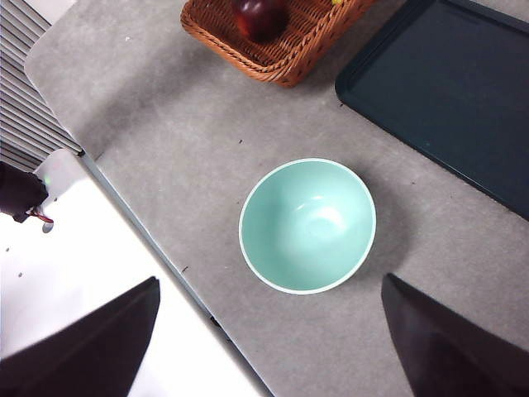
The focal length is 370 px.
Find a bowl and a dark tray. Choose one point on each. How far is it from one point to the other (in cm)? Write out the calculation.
Bowl: at (307, 225), depth: about 37.1 cm
Dark tray: at (450, 91), depth: about 36.7 cm
Gap across the image: about 19.2 cm
Depth gap = 37.1 - 36.7 = 0.4 cm
Distance = sqrt(gap across the image^2 + depth gap^2) = sqrt(19.2^2 + 0.4^2) = 19.2 cm
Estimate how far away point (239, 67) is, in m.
0.401
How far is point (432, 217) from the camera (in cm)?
33.5
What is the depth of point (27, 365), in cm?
7.3
